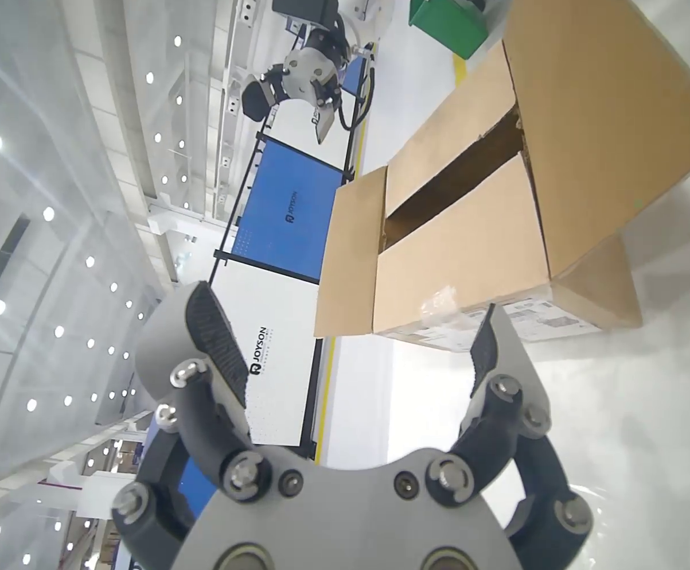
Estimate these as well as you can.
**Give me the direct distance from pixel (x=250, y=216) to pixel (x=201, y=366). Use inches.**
About 110.2 inches

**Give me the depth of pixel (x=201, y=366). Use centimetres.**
About 7.7 centimetres

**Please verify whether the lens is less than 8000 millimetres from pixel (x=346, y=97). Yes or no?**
Yes

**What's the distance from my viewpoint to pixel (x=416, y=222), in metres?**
About 0.462 metres

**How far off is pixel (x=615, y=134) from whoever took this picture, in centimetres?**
About 12.8 centimetres

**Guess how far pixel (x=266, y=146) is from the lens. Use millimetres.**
About 2907 millimetres

